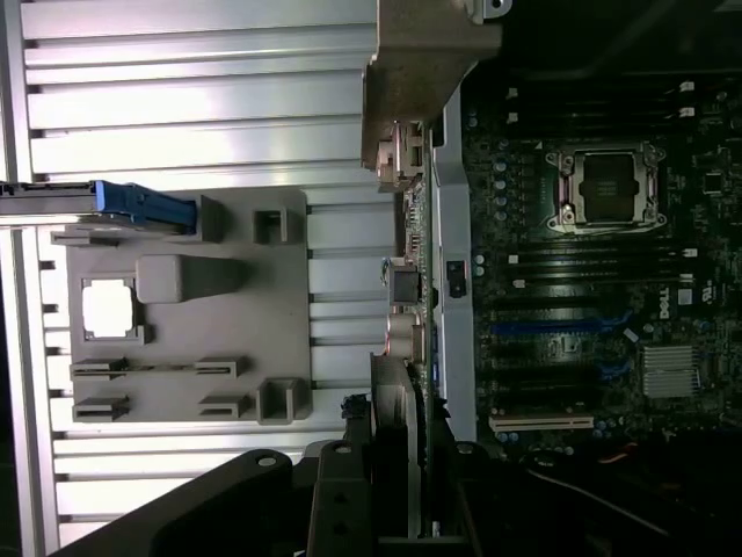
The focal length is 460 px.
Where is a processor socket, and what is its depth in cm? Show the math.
Position in the image: (606, 185)
Edges: (557, 190), (658, 188)
Size in pixels = sqrt((658 - 557)^2 + (190 - 188)^2) = 101 px
Physical size ≈ 8.6 cm
Depth = focal length * physical size / size in pixels = 460 * 8.6 / 101 = 39.2 cm
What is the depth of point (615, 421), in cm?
39.5
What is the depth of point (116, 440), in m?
0.426
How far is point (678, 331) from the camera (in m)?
0.391
